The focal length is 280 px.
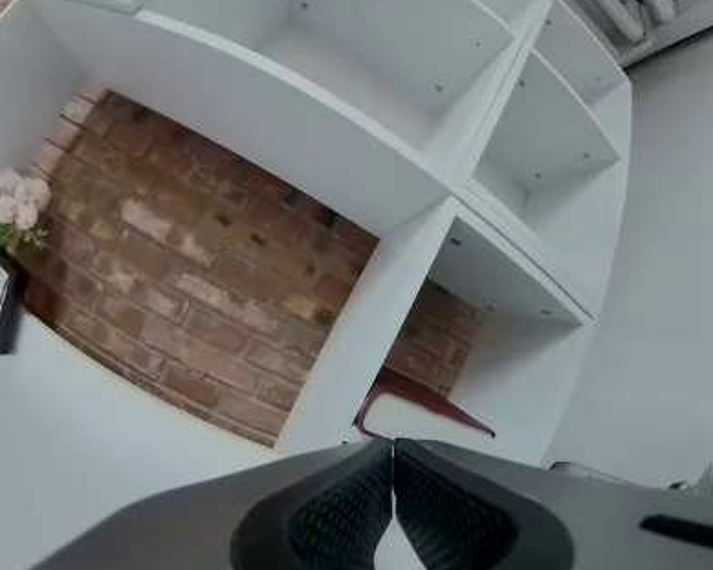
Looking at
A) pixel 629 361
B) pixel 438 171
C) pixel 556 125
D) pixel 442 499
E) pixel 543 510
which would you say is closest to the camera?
pixel 543 510

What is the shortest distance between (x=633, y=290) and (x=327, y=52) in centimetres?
90.0

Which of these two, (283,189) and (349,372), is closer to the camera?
(349,372)

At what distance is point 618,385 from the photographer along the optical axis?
0.436 metres

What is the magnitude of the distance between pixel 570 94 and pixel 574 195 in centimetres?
19.3

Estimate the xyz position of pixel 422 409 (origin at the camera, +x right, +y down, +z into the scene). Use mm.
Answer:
(59, 115, 235)

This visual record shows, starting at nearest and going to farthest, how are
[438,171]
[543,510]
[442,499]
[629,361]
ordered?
[543,510]
[442,499]
[438,171]
[629,361]

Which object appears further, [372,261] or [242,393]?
[242,393]

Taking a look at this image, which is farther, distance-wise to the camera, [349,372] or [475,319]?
[475,319]

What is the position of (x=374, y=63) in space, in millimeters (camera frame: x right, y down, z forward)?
(25, -448, 484)

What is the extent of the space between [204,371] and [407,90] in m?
0.680

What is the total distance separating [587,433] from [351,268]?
2.127 ft

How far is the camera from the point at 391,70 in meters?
0.485

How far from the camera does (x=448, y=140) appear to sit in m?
0.315

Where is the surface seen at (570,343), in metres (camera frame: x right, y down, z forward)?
(0.294, 0.078, 0.310)

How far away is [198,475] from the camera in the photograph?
377 mm

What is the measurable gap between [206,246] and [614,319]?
93.5 cm

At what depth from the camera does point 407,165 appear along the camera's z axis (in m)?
0.258

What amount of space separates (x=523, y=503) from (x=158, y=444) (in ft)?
1.729

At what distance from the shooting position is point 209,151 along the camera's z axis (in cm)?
49.3

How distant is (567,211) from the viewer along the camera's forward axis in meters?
0.437

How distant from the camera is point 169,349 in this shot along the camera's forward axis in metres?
0.466

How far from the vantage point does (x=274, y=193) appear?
20.46 inches
